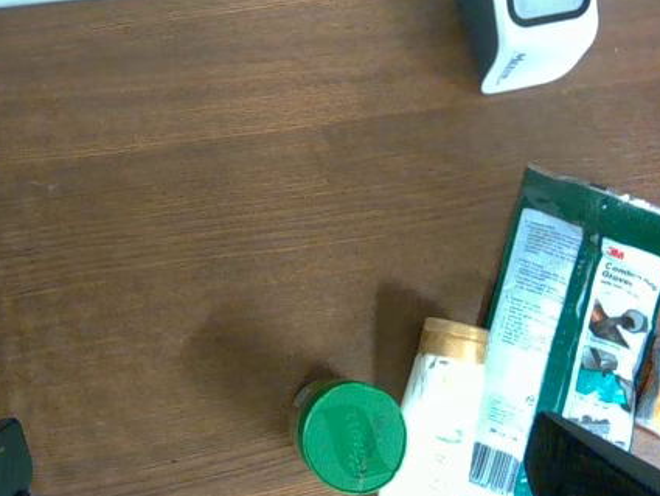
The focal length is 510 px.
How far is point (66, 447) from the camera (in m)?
0.369
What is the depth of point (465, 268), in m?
0.422
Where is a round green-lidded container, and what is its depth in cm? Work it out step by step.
Pixel: (347, 420)
Edge pixels: (292, 436), (406, 436)
Apparent size = 406 - 292 = 114 px
True size ≈ 7.0 cm
Distance from the camera = focal length · true size / apparent size = 510 · 7.0 / 114 = 31.3 cm
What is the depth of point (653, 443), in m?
0.407
